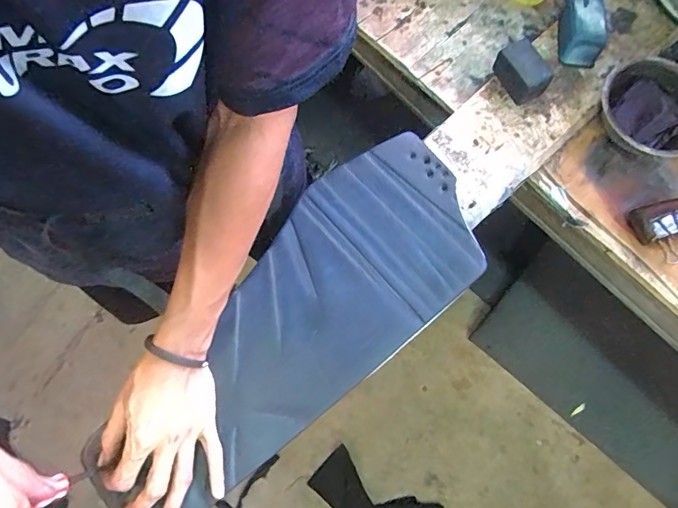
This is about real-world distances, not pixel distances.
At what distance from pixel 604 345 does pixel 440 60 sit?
36.47 inches

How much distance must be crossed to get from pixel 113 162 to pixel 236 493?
116.5 cm

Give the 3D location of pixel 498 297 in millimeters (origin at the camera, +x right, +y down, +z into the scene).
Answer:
(475, 128, 1314)

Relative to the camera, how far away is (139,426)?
0.436 meters

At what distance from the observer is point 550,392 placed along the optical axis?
127.3 centimetres

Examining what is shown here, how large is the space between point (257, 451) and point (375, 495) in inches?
35.36

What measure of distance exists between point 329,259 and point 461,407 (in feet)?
3.221

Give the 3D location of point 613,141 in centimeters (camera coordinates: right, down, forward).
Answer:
(35.8, -14.6, 56.6)

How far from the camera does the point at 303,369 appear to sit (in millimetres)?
508

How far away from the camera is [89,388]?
1.378 meters

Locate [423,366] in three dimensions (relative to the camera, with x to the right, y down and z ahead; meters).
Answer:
(0.265, 0.347, 1.378)

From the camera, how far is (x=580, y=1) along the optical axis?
0.574 metres

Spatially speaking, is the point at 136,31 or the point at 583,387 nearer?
the point at 136,31

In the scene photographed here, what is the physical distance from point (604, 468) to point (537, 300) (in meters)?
0.555

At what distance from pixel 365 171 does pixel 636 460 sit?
47.86 inches

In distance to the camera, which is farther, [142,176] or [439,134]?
[439,134]

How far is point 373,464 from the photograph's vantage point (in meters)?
1.272

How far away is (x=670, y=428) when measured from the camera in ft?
3.658

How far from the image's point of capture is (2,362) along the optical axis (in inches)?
53.59

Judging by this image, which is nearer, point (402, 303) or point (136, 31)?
point (136, 31)

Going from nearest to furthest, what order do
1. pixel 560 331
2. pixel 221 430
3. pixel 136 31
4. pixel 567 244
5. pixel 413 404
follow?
pixel 136 31
pixel 221 430
pixel 567 244
pixel 560 331
pixel 413 404

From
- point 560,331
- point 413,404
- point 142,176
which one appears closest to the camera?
point 142,176

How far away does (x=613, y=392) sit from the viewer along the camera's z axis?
46.56 inches
